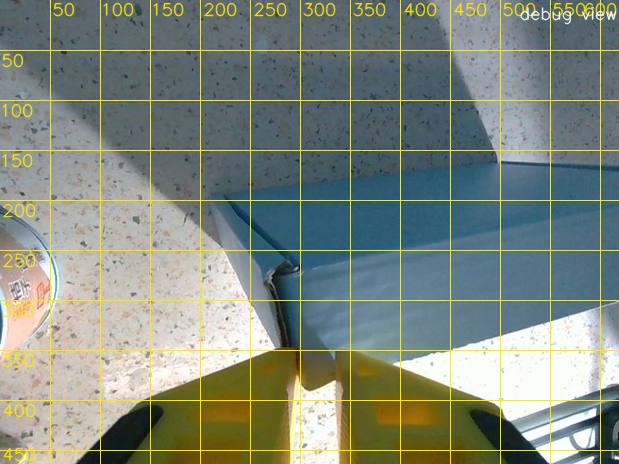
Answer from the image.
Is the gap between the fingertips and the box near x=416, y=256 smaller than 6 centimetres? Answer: yes
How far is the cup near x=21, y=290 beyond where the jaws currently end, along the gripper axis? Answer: approx. 5 centimetres
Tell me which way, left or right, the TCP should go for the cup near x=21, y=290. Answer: left
